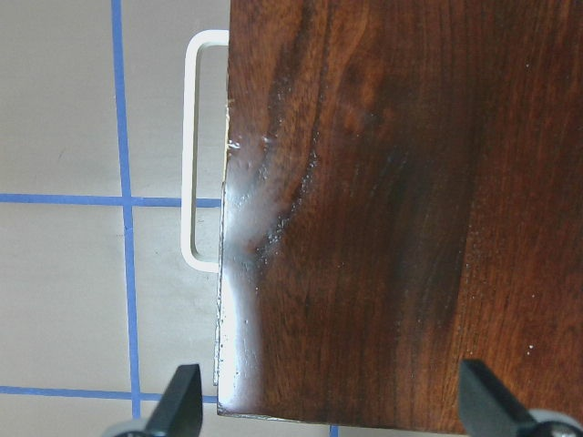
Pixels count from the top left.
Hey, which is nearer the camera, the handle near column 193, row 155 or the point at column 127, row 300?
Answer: the handle near column 193, row 155
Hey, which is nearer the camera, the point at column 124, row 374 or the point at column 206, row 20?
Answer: the point at column 206, row 20
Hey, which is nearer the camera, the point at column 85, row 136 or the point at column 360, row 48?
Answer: the point at column 360, row 48
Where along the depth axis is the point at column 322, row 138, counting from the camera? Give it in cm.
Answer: 24.1 centimetres
